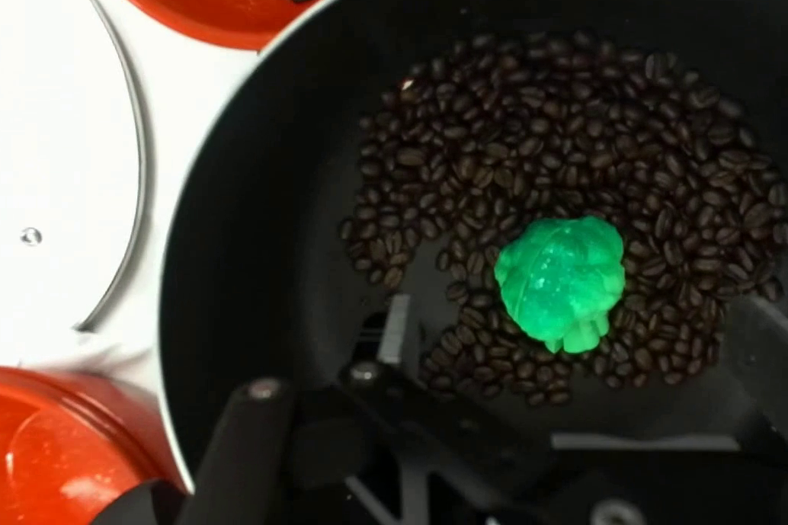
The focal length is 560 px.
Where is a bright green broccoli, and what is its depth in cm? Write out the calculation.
Location: (560, 278)
Edges: (500, 288), (625, 282)
Span in pixels = √((625 − 500)² + (288 − 282)²) = 125 px
Real span ≈ 4.9 cm
Depth = focal length × real span / span in pixels = 560 × 4.9 / 125 = 22.0 cm
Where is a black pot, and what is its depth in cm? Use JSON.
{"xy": [269, 301], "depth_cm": 24.5}
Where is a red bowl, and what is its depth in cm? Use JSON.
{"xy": [232, 15], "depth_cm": 23.4}
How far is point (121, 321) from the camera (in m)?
0.291
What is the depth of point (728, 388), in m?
0.261
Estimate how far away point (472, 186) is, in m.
0.257
